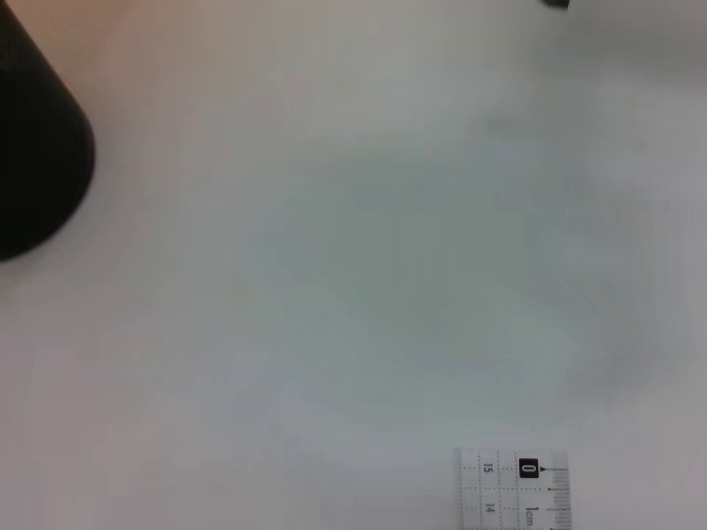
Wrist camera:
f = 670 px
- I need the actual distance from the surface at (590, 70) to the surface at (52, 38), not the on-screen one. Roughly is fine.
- 0.21 m
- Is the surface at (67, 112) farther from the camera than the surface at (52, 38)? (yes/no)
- No
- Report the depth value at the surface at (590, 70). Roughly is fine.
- 0.26 m
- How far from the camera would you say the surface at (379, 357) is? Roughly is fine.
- 0.22 m
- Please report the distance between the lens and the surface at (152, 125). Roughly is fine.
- 0.26 m
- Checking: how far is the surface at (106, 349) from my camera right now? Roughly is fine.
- 0.23 m
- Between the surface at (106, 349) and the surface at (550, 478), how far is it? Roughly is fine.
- 0.15 m
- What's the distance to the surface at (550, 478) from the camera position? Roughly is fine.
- 0.21 m
